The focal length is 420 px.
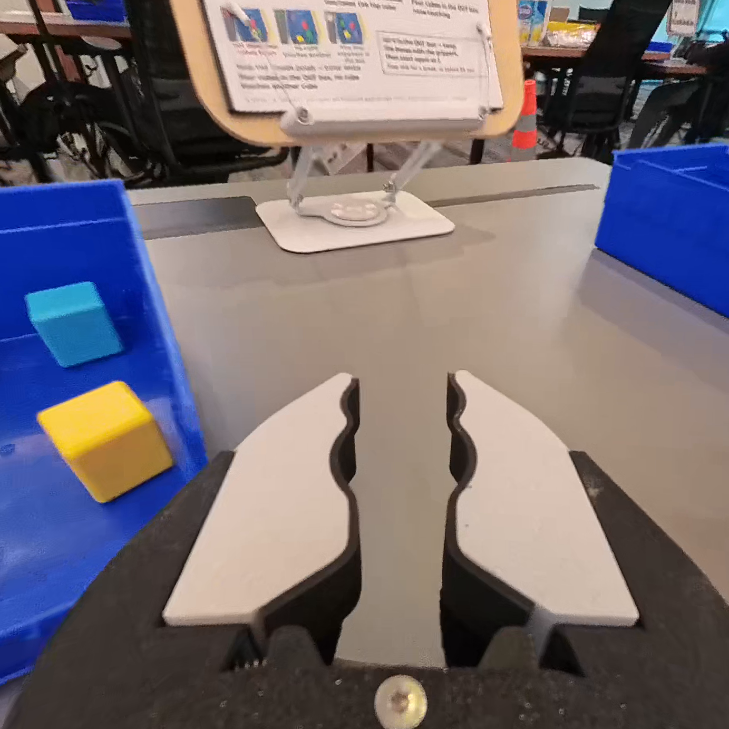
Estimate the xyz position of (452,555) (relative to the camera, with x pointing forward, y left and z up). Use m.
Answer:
(0.067, -0.015, -0.032)

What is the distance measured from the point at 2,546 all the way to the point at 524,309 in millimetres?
407

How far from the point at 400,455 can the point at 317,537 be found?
197 millimetres

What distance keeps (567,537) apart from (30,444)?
313 mm

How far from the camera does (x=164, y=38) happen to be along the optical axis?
1.530m

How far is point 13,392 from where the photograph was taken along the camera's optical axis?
1.024ft

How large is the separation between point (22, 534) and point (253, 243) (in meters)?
0.370

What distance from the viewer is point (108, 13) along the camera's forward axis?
6.486ft

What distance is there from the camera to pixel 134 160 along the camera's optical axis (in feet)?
6.941

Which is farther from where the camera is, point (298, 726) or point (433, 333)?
point (433, 333)

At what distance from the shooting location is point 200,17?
38.2cm

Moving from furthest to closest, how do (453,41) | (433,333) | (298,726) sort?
(453,41), (433,333), (298,726)

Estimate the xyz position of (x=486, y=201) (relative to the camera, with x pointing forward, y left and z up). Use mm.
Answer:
(651, -190, 240)

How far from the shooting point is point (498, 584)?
0.200 ft

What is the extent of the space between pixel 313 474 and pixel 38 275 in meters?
0.357

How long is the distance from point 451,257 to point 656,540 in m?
0.458

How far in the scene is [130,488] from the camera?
0.806 feet

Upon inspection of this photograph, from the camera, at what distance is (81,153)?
1992 mm

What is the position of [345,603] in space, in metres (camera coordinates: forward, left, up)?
(0.071, 0.003, -0.042)

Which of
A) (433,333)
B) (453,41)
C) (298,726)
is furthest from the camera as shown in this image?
(453,41)

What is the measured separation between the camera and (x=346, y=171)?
3142mm
